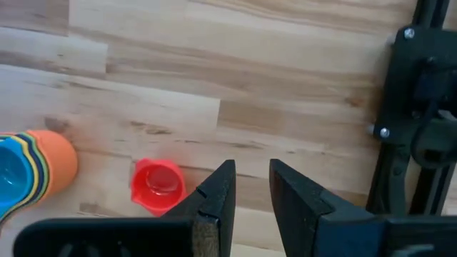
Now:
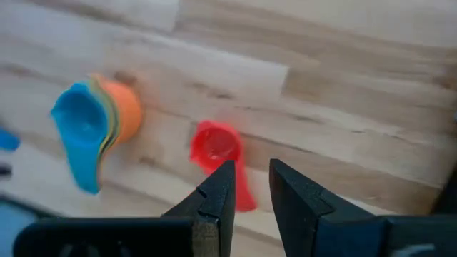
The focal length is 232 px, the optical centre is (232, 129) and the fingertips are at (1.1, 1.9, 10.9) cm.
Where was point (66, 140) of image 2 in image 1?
out of view
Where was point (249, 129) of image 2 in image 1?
[190, 162]
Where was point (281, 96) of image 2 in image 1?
[217, 126]
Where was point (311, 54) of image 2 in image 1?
[239, 86]
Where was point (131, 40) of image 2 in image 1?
[61, 85]
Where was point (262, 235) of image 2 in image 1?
out of view
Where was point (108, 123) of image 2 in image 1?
[33, 175]
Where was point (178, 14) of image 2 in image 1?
[108, 57]
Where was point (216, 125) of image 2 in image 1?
[155, 162]
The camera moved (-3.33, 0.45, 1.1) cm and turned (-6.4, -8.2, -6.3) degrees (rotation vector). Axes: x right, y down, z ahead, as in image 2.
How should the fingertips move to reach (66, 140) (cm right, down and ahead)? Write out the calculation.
In image 1: out of view, so can't triangulate
Depth ≈ 26.2 cm
Right of the camera ≈ -19.0 cm
Down from the camera ≈ 1.4 cm
From the fingertips = (right, down, depth) - fingertips = (-19.0, 1.4, 26.2) - (1.1, 1.9, 10.9) = (-20.1, -0.5, 15.3) cm
Would closing now pinch that exact spot? no
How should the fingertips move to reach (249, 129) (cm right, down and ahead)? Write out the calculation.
In image 1: (190, 162)
Lens distortion: small
Corrected for the turn = (190, 162) rotated by (6.4, 8.2, 6.3) degrees = (222, 133)
Disparity in x = 222 - 249 = -27 px
Pixels from centre = 222 - 232 = -10 px
Depth = (focal length × move right - pixels from centre × move ahead) / disparity = (232 × (-3.33) - (-10) × 1.1) / (-27) = (-772.56 - (-11)) / (-27) = -761.56 / (-27) = 28.2 cm
Right of the camera = (x - centre x) × depth / focal length = (249 - 232) × 28.2 / 232 = 2.1 cm
Down from the camera = (y - centre y) × depth / focal length = (129 - 129) × 28.2 / 232 = 0.0 cm
From the fingertips = (right, down, depth) - fingertips = (2.1, 0.0, 28.2) - (1.1, 1.9, 10.9) = (1.0, -1.9, 17.3) cm
Would closing now pinch that exact spot? no
